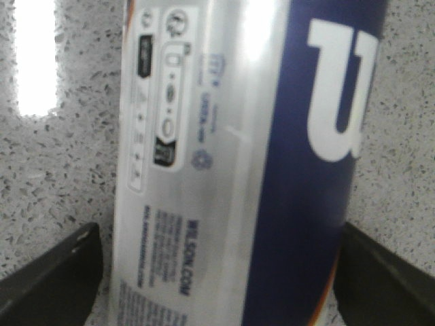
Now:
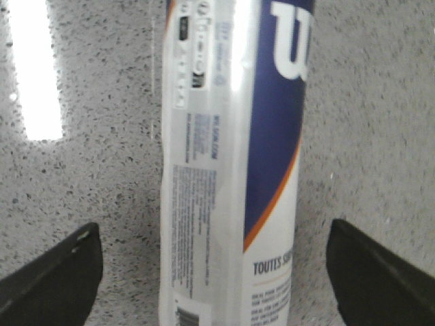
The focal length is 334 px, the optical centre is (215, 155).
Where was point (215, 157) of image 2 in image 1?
[185, 291]
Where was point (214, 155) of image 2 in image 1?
[184, 287]
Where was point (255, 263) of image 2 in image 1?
out of view
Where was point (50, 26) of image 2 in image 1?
out of view
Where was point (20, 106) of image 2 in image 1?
out of view
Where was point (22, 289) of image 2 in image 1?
on the gripper
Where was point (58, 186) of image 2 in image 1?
out of view
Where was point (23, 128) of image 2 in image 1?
out of view
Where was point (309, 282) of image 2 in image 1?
out of view
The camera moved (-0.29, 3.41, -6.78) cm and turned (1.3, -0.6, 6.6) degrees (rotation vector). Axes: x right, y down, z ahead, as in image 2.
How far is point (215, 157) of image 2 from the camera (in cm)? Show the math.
Same point in image 1: (185, 291)
Lens distortion: small
Corrected for the turn = (185, 291) rotated by (-1.3, 0.6, -6.6) degrees = (205, 302)
Shift in y = 302 − 157 = 145 px
Pixels from centre = 302 − 155 = 147 px
Depth = (focal length × move down − pixels from centre × move ahead) ÷ shift = (334 × 3.41 − 147 × (-6.78)) ÷ 145 = (1138.94 − (-996.66)) ÷ 145 = 2135.6 ÷ 145 = 14.7 cm
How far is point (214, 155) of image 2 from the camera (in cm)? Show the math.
Same point in image 1: (184, 287)
Lens distortion: small
Corrected for the turn = (184, 287) rotated by (-1.3, 0.6, -6.6) degrees = (203, 298)
Shift in y = 298 − 155 = 143 px
Pixels from centre = 298 − 155 = 143 px
Depth = (focal length × move down − pixels from centre × move ahead) ÷ shift = (334 × 3.41 − 143 × (-6.78)) ÷ 143 = (1138.94 − (-969.54)) ÷ 143 = 2108.48 ÷ 143 = 14.7 cm
